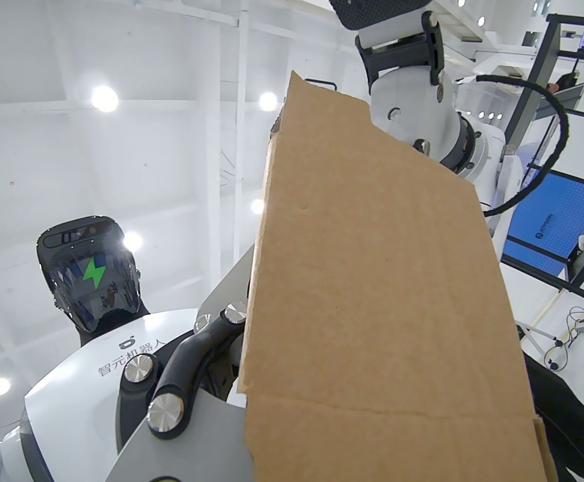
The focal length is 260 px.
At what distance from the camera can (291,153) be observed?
0.09m

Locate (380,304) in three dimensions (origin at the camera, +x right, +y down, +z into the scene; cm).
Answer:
(2.2, 1.8, 7.2)

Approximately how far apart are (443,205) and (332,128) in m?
0.05

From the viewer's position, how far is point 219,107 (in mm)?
3371

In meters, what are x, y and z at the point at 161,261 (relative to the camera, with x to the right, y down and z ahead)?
(-2.007, 0.340, 3.672)

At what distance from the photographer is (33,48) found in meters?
2.17

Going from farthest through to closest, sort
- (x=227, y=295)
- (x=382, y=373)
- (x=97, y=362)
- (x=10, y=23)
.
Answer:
(x=10, y=23) > (x=97, y=362) > (x=227, y=295) > (x=382, y=373)

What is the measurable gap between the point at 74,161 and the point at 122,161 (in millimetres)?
491

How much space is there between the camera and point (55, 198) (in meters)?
2.66

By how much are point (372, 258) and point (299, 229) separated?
0.02 m

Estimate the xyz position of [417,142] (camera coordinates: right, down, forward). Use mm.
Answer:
(74, -59, 165)

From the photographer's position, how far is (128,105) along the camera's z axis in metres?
2.84

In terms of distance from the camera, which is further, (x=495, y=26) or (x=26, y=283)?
(x=495, y=26)

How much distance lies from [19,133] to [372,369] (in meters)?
3.80

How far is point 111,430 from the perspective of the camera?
0.24 metres

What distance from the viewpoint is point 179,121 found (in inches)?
127.67

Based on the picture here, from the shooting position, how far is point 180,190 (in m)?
3.53

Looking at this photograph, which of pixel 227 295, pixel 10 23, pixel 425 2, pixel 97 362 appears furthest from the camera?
pixel 10 23

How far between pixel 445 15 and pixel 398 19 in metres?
5.93

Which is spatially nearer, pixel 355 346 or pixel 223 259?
pixel 355 346

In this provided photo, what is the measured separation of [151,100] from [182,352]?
379.9 cm

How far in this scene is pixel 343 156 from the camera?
0.301 feet

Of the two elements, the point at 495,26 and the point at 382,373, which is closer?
the point at 382,373
